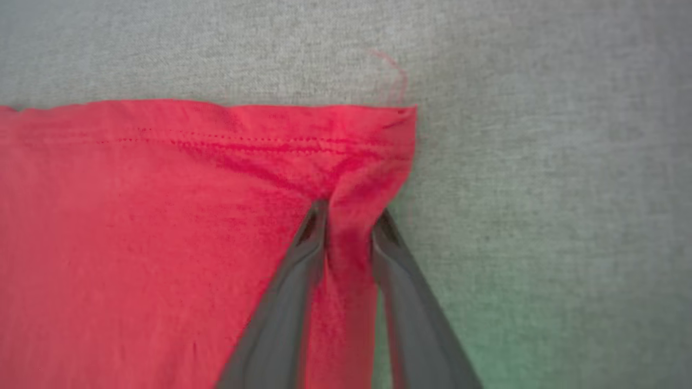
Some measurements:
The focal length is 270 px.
What distance separates the surface at [591, 273] from the camera (m)? No need to be exact. 0.09
What distance separates the surface at [525, 239] from the camera (m)? No need to be exact. 0.09
What distance separates the surface at [514, 268] from the camera (m)? No need to be exact. 0.09
What distance separates the surface at [592, 40] from the camera (m)? No need to be exact. 0.09
